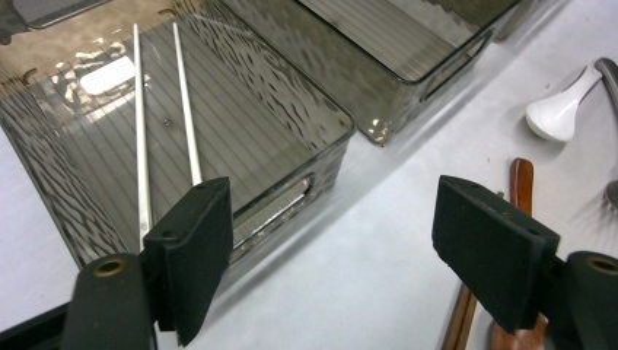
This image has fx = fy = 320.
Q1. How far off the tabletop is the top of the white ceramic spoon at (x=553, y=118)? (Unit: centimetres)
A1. It reaches 1.7 centimeters.

